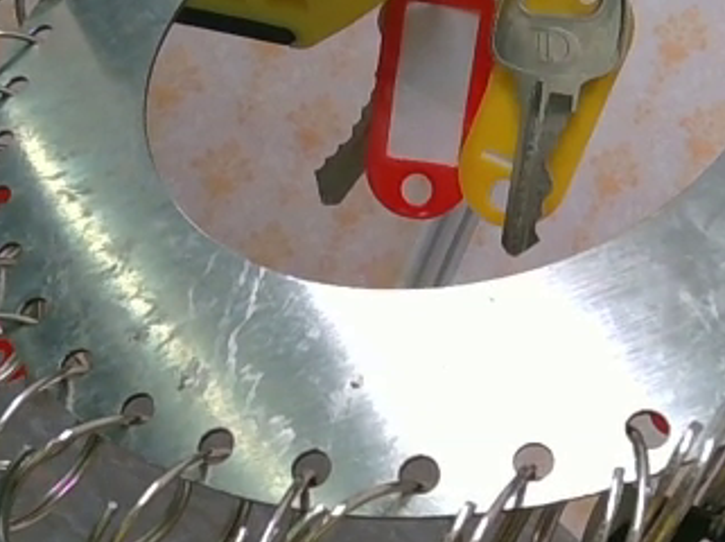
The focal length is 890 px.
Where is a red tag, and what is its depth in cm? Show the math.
Location: (443, 10)
Opposite edges: (376, 85), (482, 97)
Size in the image = √((482 − 376)² + (97 − 85)²) = 107 px
Actual size ≈ 2.1 cm
Depth = focal length × actual size / size in the image = 890 × 2.1 / 107 = 17.5 cm
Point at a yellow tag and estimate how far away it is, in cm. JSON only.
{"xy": [488, 150], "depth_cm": 17.0}
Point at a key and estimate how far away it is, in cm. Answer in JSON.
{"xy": [554, 55], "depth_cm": 15.4}
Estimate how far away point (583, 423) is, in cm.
9.0
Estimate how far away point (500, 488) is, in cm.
8.9
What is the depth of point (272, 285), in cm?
10.6
